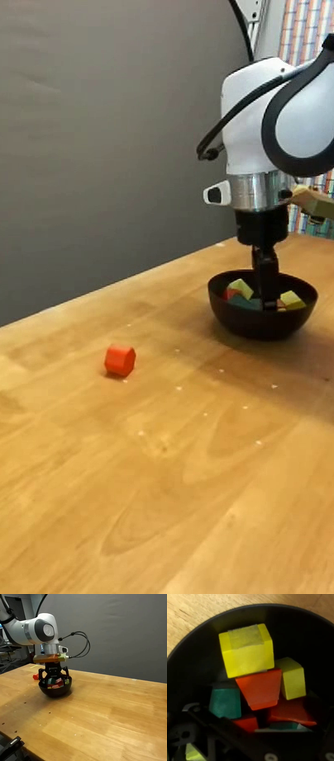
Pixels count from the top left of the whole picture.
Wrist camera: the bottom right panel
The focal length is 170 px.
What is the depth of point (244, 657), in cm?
12.9
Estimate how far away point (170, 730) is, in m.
0.100
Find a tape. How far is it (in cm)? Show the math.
Pixel: (246, 637)
Endpoints: (230, 640), (260, 634)
Size in pixels = sqrt((260 - 230)^2 + (640 - 634)^2) = 31 px
Real size: about 2.4 cm
Distance = focal length * real size / size in pixels = 170 * 2.4 / 31 = 13.2 cm
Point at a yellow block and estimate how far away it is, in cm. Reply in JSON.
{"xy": [250, 658], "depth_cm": 13.1}
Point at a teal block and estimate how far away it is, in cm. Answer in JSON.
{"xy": [225, 702], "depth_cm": 16.0}
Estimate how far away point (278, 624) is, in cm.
13.4
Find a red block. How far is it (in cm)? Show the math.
Pixel: (260, 690)
Endpoints: (242, 695), (280, 686)
Size in pixels = sqrt((280 - 242)^2 + (695 - 686)^2) = 39 px
Real size: about 3.4 cm
Distance = focal length * real size / size in pixels = 170 * 3.4 / 39 = 14.8 cm
